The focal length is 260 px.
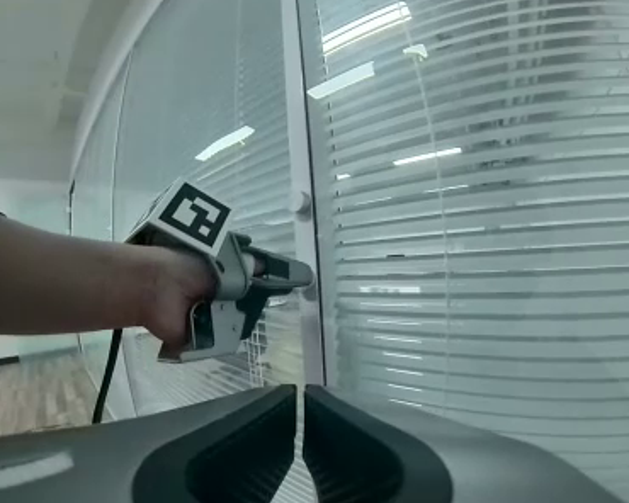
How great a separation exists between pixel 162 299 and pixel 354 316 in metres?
0.196

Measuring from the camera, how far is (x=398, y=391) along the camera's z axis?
9.74 inches

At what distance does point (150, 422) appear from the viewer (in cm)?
6.0

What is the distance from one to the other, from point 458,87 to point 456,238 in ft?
0.513

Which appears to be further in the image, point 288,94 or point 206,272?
point 288,94

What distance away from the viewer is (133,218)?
636 mm

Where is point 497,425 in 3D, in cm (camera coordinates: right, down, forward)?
(18.1, 16.8, 19.0)

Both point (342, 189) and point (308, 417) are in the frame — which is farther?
point (342, 189)

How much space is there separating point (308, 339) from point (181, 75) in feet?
2.212

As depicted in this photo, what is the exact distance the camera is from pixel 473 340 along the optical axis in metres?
0.211

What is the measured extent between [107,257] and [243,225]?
0.239m

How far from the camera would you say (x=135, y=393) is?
66.6cm

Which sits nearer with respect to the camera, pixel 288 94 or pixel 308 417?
pixel 308 417

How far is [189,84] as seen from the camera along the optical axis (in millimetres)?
503

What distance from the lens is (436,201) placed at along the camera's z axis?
0.773 feet

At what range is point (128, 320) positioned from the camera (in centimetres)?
16.9

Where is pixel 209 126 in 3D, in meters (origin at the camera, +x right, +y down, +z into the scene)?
(-0.197, -0.241, 0.447)

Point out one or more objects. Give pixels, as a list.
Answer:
- glass [298,461]
